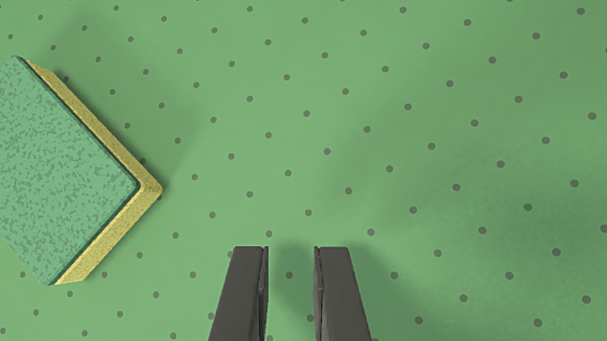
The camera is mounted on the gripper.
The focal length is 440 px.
Q: Guess how far the surface at (385, 113) is from the lens.
A: ~20.6 cm
Q: Guess how far the sponge at (60, 176) is from the lens.
A: ~20.4 cm
Q: Guess how far the surface at (446, 244) is from the lens.
A: ~19.4 cm
Q: Guess how far the surface at (587, 236) is from the lens.
A: ~18.4 cm
Q: Guess how far the surface at (389, 92) is from the lens.
A: ~20.7 cm
Q: Guess how far the surface at (154, 112) is from the lens.
A: ~22.9 cm
Q: How far does the surface at (150, 3) lie from the point of view of this shot?
A: ~23.8 cm
